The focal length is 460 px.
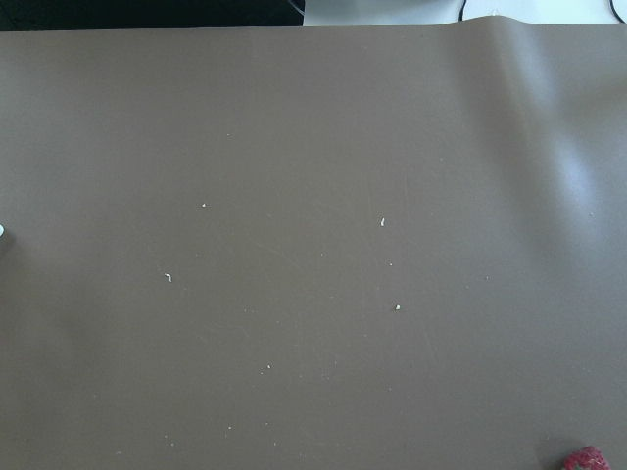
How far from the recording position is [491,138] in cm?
41.8

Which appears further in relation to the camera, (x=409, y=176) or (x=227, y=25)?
(x=227, y=25)

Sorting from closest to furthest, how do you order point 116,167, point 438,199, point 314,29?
point 116,167 → point 438,199 → point 314,29

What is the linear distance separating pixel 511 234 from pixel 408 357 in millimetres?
142

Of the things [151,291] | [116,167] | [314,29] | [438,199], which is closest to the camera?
[151,291]

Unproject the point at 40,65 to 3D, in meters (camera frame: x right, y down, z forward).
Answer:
(-0.234, -0.148, 0.389)

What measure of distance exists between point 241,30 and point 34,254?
262mm

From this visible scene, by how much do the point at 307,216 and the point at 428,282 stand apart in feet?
0.37

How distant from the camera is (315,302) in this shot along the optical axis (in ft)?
1.15

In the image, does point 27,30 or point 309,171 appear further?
point 27,30

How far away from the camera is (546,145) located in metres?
0.42

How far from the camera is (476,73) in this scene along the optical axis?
1.440 feet

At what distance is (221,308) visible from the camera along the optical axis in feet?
1.12

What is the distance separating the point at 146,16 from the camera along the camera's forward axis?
42.5 centimetres

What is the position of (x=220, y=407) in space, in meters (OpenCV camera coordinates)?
(-0.065, 0.120, 0.320)

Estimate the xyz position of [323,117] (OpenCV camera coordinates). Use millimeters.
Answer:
(9, -107, 405)

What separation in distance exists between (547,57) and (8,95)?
1.636 ft

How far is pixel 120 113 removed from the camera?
383 millimetres

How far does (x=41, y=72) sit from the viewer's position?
387mm

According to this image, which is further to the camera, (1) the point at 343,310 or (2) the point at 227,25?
(2) the point at 227,25

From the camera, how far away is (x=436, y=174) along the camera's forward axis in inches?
15.71

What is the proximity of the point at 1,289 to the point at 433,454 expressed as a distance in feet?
1.09

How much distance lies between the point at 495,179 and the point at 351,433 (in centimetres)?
24.7
